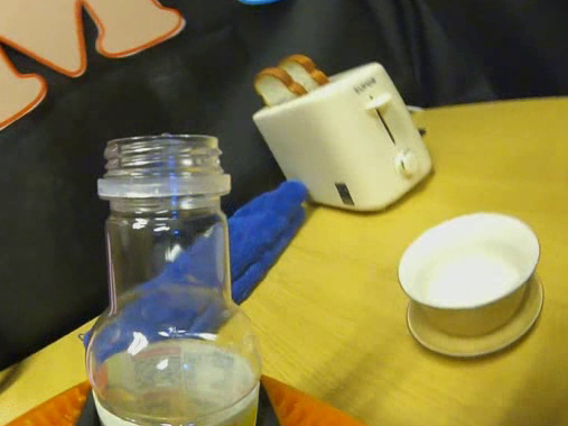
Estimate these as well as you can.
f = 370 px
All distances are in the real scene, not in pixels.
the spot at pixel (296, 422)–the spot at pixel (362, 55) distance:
56.5 centimeters
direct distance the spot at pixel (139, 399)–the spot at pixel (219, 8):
57.6 centimeters
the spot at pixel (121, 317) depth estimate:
9.4 centimeters
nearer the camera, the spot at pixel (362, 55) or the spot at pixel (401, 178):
the spot at pixel (401, 178)
